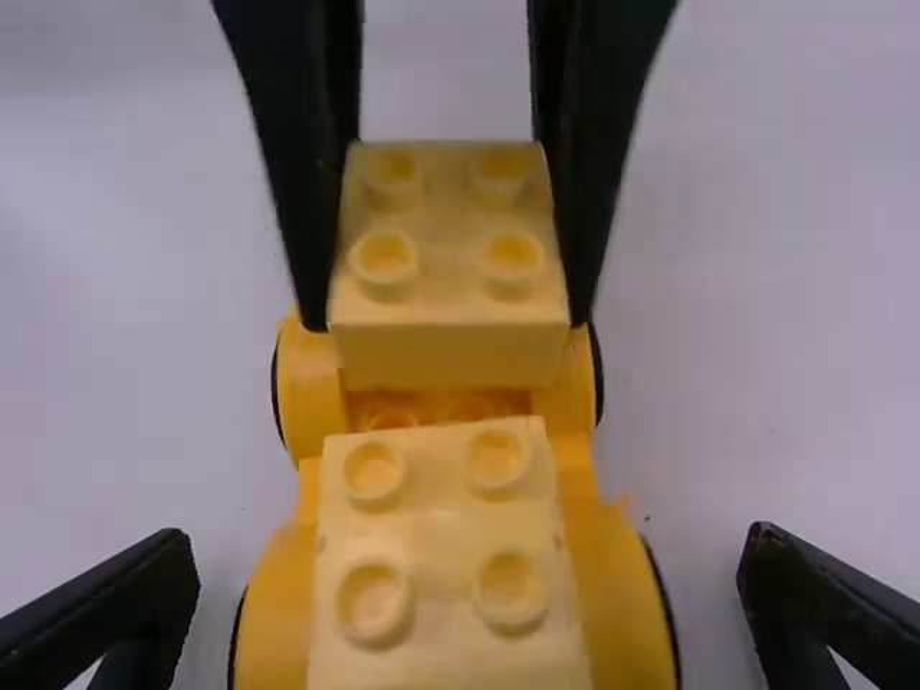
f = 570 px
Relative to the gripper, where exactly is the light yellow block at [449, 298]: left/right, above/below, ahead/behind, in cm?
left by 0.2 centimeters / up by 4.5 centimeters / forward by 0.4 centimeters
